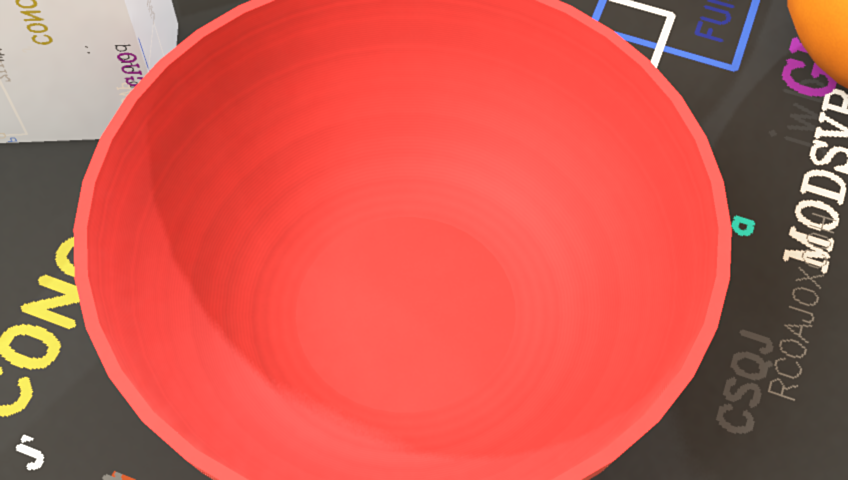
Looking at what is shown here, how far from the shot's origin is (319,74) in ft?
1.034

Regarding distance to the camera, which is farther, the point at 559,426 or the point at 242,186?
the point at 242,186

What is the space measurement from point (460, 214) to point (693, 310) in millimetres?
84

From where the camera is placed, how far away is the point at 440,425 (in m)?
0.289

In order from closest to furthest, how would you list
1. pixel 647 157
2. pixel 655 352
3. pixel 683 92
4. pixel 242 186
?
pixel 655 352, pixel 647 157, pixel 242 186, pixel 683 92

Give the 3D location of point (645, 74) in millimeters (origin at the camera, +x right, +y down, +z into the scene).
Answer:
(56, -42, 283)

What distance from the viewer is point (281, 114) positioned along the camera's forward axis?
315 millimetres

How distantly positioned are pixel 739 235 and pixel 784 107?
52 mm

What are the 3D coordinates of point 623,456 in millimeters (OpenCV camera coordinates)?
(52, 56, 289)

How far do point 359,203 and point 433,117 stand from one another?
3.3 cm

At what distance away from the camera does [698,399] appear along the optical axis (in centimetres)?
29.8

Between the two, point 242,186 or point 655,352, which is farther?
point 242,186

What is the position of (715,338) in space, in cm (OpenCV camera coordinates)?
(8.1, 2.7, 30.7)

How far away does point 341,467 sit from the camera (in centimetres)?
27.4

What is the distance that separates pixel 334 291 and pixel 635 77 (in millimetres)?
100

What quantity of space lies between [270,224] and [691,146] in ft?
0.389

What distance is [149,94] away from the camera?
28.1 centimetres

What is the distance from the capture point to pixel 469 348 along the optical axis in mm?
301

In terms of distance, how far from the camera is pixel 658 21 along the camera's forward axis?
0.367 metres

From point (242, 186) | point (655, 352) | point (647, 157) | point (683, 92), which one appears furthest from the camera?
point (683, 92)

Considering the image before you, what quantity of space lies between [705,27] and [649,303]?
0.411ft

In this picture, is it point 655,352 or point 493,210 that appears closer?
point 655,352

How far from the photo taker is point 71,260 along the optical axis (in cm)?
32.0
